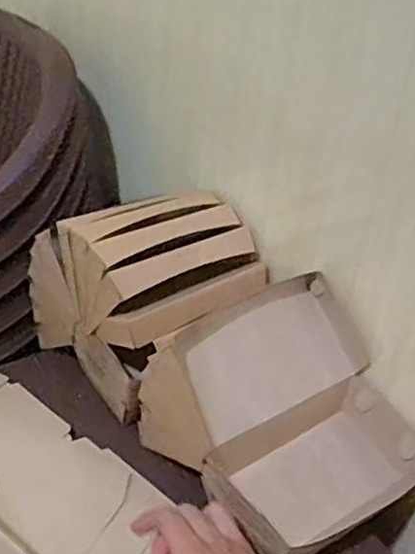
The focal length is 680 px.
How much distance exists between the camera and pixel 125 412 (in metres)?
0.713

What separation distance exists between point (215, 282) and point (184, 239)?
5.8 cm

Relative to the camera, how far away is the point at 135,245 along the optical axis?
2.270 ft

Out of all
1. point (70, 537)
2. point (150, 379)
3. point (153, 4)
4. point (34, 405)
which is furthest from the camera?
point (153, 4)

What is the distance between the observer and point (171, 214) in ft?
2.495

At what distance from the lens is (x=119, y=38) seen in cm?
88.6

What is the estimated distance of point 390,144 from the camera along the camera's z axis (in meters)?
0.596

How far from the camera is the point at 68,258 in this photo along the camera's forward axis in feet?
2.334

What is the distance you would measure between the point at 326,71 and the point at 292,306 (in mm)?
219

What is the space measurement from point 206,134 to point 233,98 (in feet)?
0.203

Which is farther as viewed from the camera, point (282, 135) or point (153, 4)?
point (153, 4)

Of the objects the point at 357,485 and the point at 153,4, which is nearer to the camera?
the point at 357,485

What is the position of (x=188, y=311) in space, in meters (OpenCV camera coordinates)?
(-0.019, 0.034, 0.661)

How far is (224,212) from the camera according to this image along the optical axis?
0.768 m

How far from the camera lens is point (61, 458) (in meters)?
0.662

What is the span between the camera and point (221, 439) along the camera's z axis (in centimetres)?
63.0

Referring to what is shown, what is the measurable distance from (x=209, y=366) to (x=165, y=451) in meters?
0.096

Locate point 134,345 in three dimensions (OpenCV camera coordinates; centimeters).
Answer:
(-7.1, 6.7, 65.4)

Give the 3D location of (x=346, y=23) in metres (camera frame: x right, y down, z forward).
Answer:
(0.115, -0.209, 0.595)

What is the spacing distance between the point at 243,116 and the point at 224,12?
10.4 centimetres

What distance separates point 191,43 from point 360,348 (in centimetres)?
37.9

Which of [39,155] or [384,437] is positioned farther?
[39,155]

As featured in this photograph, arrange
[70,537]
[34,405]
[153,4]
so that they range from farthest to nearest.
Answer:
[153,4]
[34,405]
[70,537]
